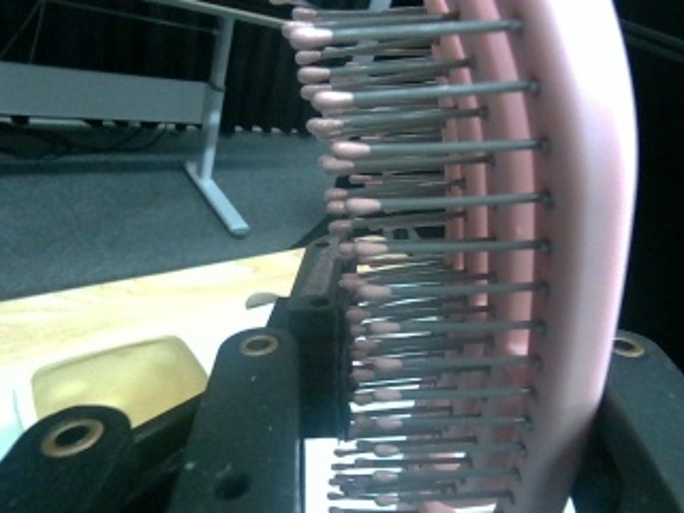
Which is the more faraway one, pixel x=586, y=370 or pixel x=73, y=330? Pixel x=73, y=330.
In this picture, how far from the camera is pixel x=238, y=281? About 523 millimetres.
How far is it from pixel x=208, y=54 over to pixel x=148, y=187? About 556 millimetres.
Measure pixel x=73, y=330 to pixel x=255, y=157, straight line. About 1874 millimetres.
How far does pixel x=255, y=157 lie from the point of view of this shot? About 2192 millimetres.
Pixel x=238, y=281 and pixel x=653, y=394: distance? About 487 millimetres.
